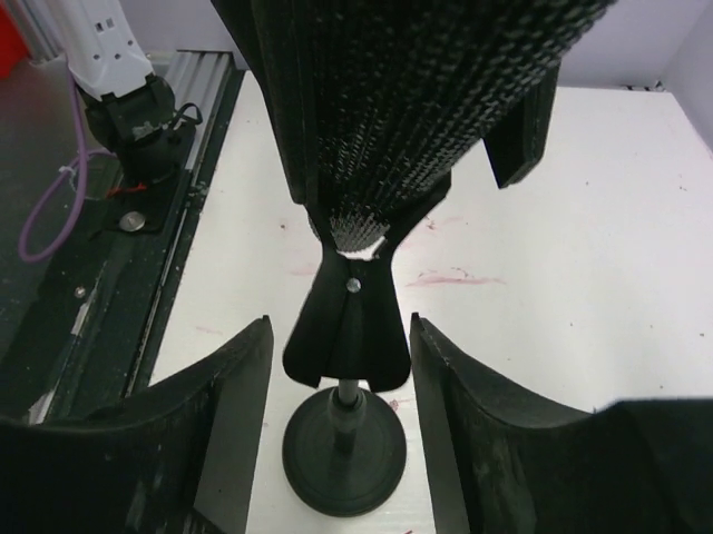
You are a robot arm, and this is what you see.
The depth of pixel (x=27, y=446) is 41 millimeters.
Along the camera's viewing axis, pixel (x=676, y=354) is 453 millimeters out.
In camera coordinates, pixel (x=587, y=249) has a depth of 527 millimeters.
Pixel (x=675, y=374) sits 441 millimeters from the camera.
